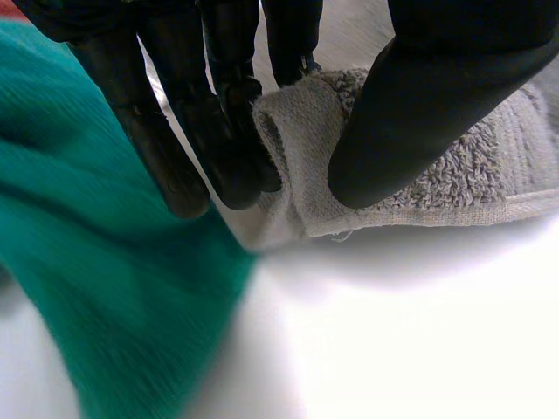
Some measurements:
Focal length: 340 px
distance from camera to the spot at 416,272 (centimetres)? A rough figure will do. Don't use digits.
Eighteen centimetres.
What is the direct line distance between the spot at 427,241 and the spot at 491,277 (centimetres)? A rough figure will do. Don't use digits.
Four centimetres.
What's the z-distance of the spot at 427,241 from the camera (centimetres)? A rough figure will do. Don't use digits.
Eighteen centimetres.
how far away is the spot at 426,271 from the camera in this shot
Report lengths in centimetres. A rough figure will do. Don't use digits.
Eighteen centimetres.
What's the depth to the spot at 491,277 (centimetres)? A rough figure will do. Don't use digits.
Eighteen centimetres.
